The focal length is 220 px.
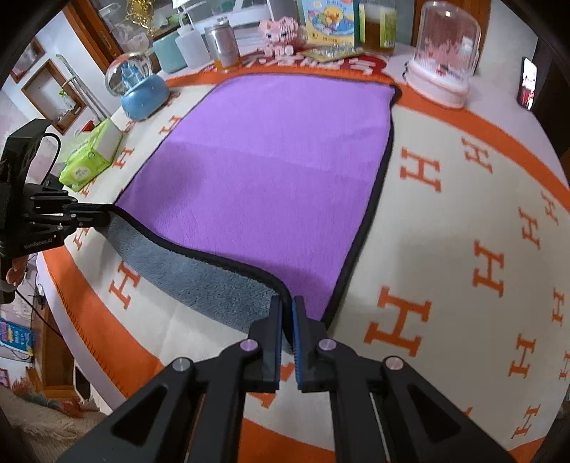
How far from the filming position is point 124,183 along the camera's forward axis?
248 millimetres

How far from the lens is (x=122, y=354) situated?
6.41 inches

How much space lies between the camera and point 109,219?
0.643 ft

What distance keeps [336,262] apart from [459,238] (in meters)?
0.12

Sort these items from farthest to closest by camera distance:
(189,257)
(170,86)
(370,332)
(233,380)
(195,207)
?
(170,86)
(195,207)
(189,257)
(370,332)
(233,380)

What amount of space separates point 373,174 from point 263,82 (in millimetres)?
231

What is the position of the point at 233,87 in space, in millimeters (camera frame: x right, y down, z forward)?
(-84, -252, 274)

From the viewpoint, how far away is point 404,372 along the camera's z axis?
2.23 inches

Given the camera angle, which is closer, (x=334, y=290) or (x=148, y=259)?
(x=334, y=290)

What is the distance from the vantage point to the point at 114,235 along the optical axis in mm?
194

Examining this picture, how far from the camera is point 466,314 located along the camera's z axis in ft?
0.42

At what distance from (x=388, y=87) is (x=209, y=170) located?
259 mm

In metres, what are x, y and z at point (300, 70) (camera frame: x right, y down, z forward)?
(0.025, -0.288, 0.275)

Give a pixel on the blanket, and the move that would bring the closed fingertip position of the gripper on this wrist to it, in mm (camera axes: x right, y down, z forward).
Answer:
(462, 249), offset (157, -33, 18)

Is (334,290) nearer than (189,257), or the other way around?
(334,290)

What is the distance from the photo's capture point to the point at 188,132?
0.816 ft

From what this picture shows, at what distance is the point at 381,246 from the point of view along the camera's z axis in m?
0.16

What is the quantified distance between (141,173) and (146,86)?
201 millimetres

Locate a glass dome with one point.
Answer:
(445,53)
